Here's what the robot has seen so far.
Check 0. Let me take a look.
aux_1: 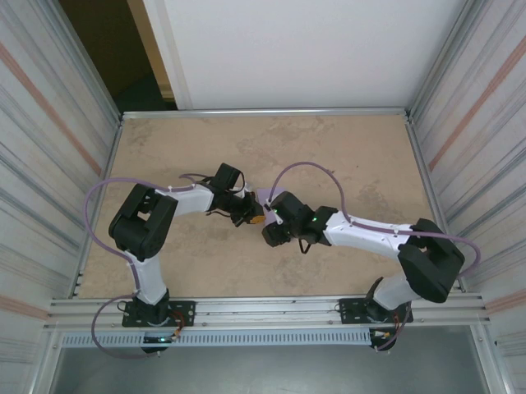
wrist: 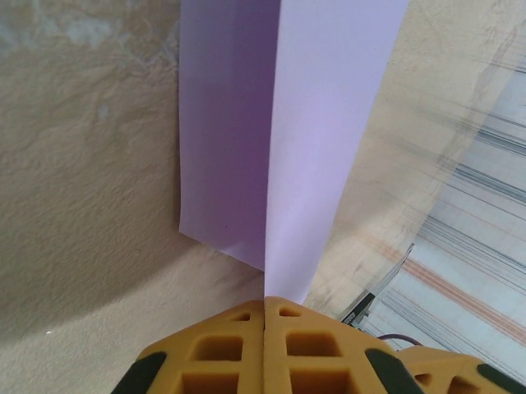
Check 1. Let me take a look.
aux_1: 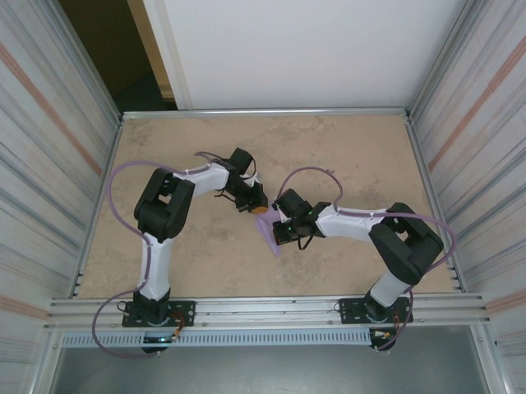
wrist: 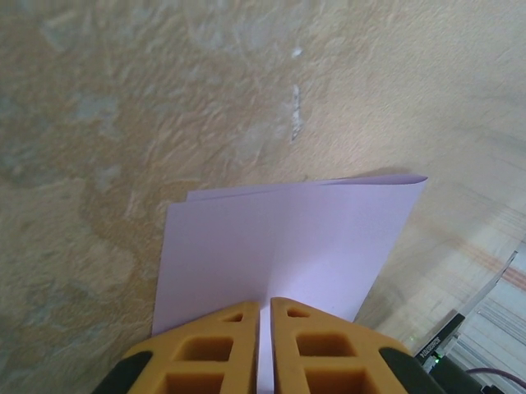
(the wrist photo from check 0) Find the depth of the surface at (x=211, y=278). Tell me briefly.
Roughly 11.9 centimeters from the viewpoint.

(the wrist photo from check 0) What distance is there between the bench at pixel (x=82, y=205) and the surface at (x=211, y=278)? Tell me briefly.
roughly 6.4 centimeters

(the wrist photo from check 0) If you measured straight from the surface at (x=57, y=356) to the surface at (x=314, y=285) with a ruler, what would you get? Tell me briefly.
Roughly 18.1 centimeters.

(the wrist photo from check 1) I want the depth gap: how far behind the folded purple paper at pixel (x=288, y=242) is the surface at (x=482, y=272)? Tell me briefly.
The surface at (x=482, y=272) sits 32.0 centimeters further back.

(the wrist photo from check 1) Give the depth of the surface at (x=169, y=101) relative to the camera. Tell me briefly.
Roughly 4.8 centimeters.

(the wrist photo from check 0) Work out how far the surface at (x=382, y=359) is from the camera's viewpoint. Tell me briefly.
Somewhere near 5.9 centimeters.

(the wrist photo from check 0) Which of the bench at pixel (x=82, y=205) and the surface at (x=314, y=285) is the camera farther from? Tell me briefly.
The surface at (x=314, y=285) is further.

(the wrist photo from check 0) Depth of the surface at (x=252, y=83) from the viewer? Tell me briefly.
Depth: 6.3 centimeters.

